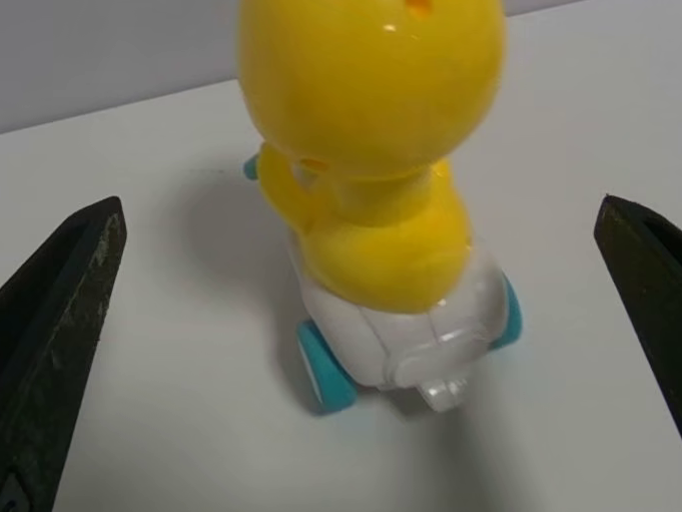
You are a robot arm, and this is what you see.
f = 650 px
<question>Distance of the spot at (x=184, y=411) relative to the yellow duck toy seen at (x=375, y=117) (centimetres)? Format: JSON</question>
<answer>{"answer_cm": 11.5}</answer>
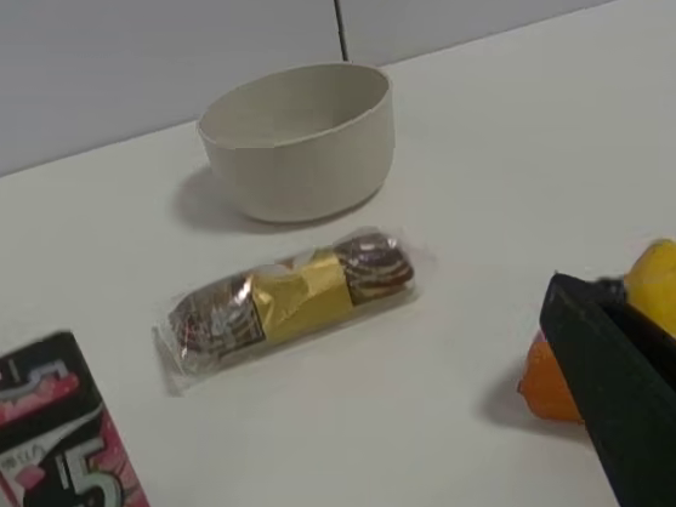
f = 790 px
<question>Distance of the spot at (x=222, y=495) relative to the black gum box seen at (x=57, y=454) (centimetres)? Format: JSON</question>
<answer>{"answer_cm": 7.9}</answer>
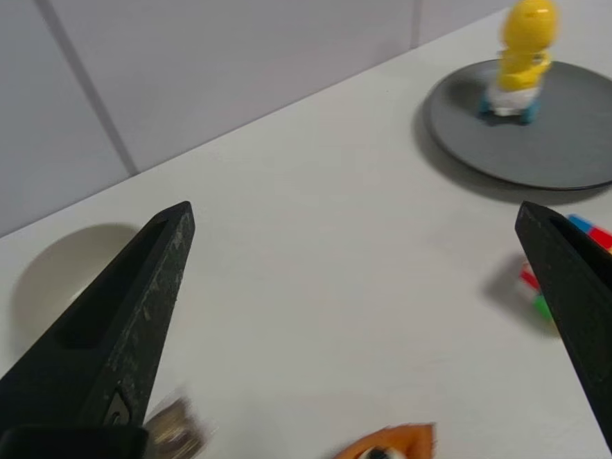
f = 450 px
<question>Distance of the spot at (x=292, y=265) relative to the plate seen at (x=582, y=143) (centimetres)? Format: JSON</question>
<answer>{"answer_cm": 32.1}</answer>
